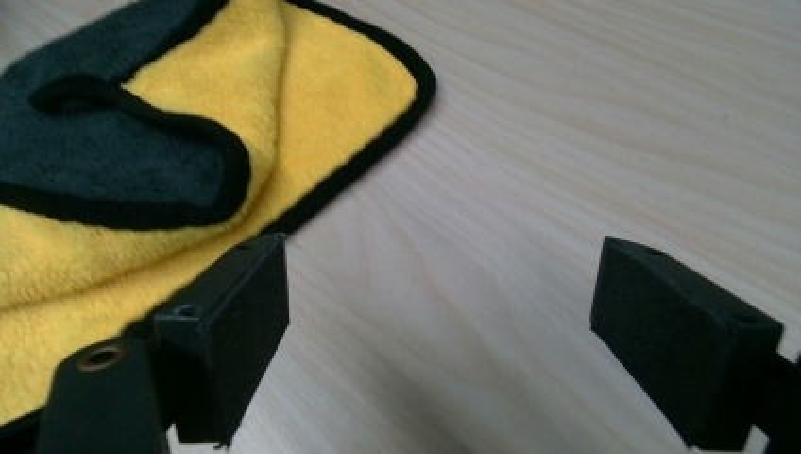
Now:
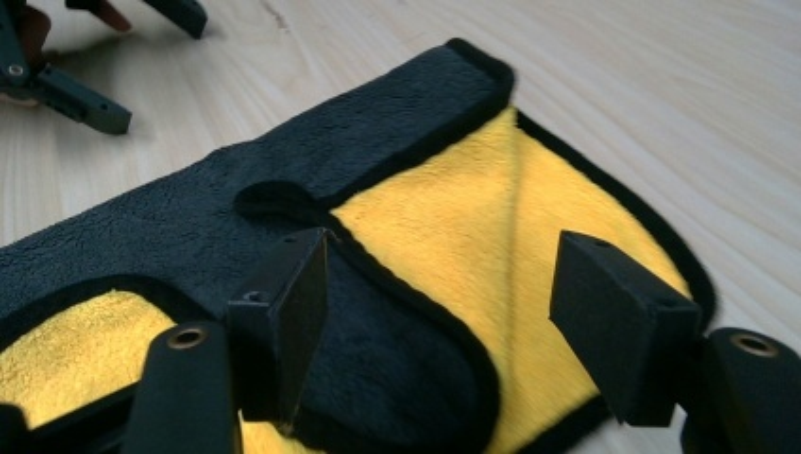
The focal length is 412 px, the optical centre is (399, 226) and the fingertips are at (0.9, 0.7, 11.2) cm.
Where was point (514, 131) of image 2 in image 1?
[281, 2]
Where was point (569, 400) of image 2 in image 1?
[323, 172]
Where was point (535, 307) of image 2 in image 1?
[303, 122]
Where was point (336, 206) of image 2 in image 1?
[125, 81]
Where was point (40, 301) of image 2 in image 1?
out of view
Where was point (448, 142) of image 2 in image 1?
[215, 9]
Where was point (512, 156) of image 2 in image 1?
[275, 16]
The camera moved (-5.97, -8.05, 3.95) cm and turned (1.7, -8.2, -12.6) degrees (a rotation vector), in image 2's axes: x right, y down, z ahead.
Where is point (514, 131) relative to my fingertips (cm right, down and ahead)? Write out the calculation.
Same point in image 1: (281, 2)
Lens distortion: small
Without the rotation = (281, 2) rotated by (-1.7, 8.2, 12.6) degrees = (391, 9)
Shift in x = 391 - 514 = -123 px
Pixels from centre = 391 - 399 = -8 px
Depth = (focal length * move right - pixels from centre * move ahead) / shift = (412 * (-5.97) - (-8) * 3.95) / (-123) = (-2459.64 - (-31.6)) / (-123) = -2428.04 / (-123) = 19.7 cm
Right of the camera = (x - centre x) * depth / focal length = (514 - 399) * 19.7 / 412 = 5.5 cm
Down from the camera = (y - centre y) * depth / focal length = (131 - 226) * 19.7 / 412 = -4.5 cm
Offset = (right, down, depth) - fingertips = (5.5, -4.5, 19.7) - (0.9, 0.7, 11.2) = (4.6, -5.2, 8.5) cm
Is that point where the fingertips would close? no
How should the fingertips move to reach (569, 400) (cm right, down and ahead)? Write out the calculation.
Same point in image 1: (323, 172)
Lens distortion: small
Without the rotation = (323, 172) rotated by (-1.7, 8.2, 12.6) degrees = (394, 176)
Shift in y = 176 - 400 = -224 px
Pixels from centre = 176 - 226 = -50 px
Depth = (focal length * move down - pixels from centre * move ahead) / shift = (412 * (-8.05) - (-50) * 3.95) / (-224) = (-3316.6 - (-197.5)) / (-224) = -3119.1 / (-224) = 13.9 cm
Right of the camera = (x - centre x) * depth / focal length = (569 - 399) * 13.9 / 412 = 5.7 cm
Down from the camera = (y - centre y) * depth / focal length = (400 - 226) * 13.9 / 412 = 5.9 cm
Offset = (right, down, depth) - fingertips = (5.7, 5.9, 13.9) - (0.9, 0.7, 11.2) = (4.8, 5.2, 2.7) cm
Is that point where the fingertips would close? no
